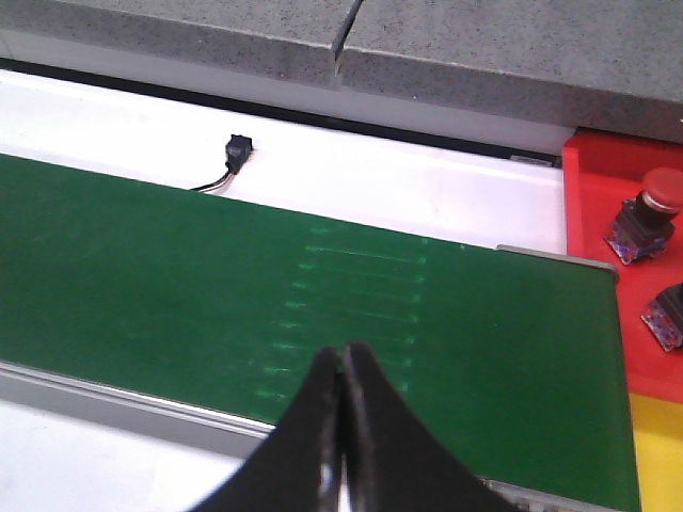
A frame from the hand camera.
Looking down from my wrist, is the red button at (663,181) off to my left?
no
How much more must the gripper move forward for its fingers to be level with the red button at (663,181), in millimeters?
About 278 millimeters.
